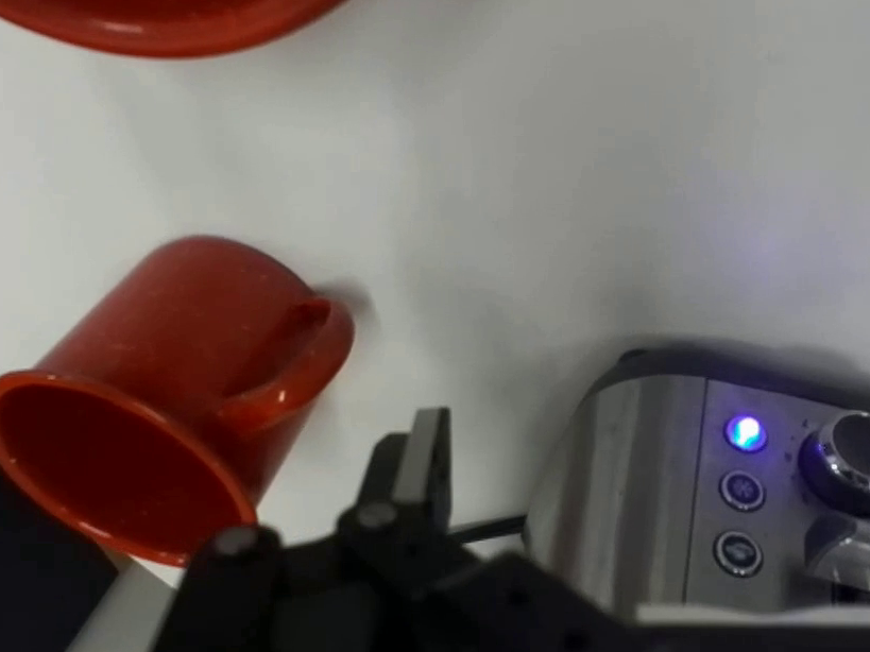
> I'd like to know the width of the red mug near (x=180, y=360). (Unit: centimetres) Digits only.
7.2
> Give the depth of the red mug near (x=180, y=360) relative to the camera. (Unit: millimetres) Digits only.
224
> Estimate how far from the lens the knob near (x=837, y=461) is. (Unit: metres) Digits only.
0.188
